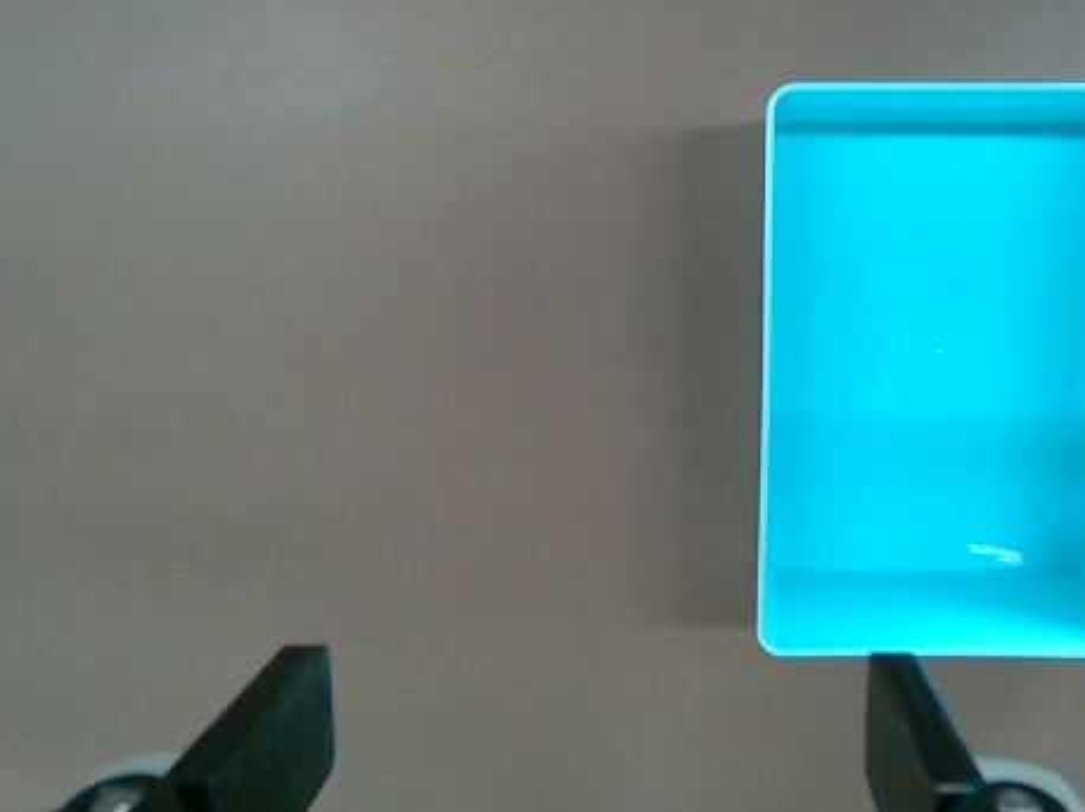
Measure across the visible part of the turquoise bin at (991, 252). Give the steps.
True size ≈ 32.0 cm
Edges: (987, 655), (996, 85)
Size in pixels = √((996 − 987)² + (655 − 85)²) = 570 px
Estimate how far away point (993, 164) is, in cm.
57.9
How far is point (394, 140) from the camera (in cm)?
58.5
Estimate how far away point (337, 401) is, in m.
0.61
